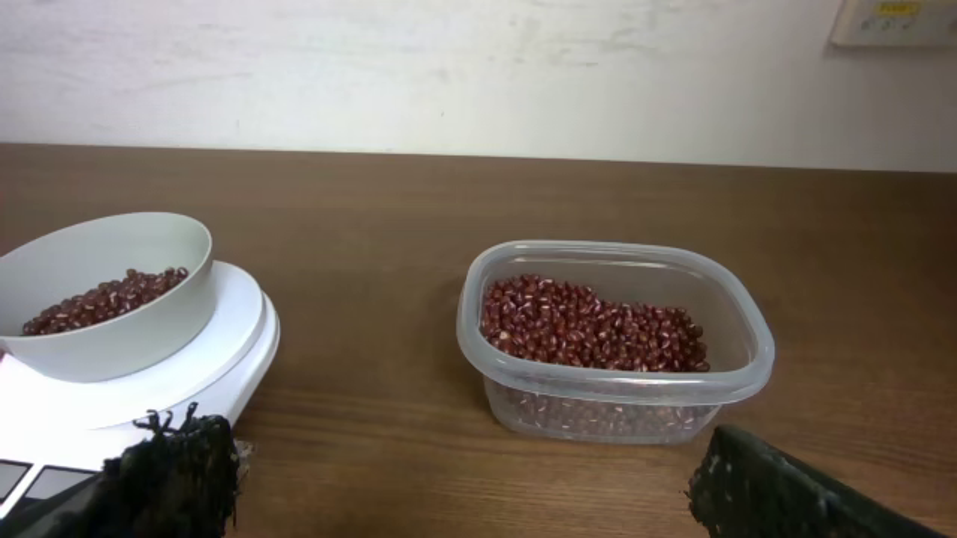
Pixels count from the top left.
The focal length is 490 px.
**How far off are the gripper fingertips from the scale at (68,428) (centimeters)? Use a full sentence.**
The scale at (68,428) is located 27.2 centimeters from the end effector's fingertips.

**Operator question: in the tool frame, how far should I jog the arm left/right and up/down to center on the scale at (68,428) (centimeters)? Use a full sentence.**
The alignment correction needed for the scale at (68,428) in the gripper's own frame is 21.6 centimeters left and 11.2 centimeters down.

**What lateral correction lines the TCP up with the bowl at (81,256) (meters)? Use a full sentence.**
For the fingers to line up with the bowl at (81,256), the hand should shift 0.254 meters left.

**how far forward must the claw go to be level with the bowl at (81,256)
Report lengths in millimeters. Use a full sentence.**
In the gripper's forward direction, the gap from the tips to the bowl at (81,256) measures 211 millimeters.

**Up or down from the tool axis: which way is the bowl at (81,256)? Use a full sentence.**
For pointing at the bowl at (81,256), the required vertical shift in the gripper frame is down.

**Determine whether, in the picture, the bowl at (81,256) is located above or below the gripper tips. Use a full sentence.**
The bowl at (81,256) appears above the gripper tips in the picture.

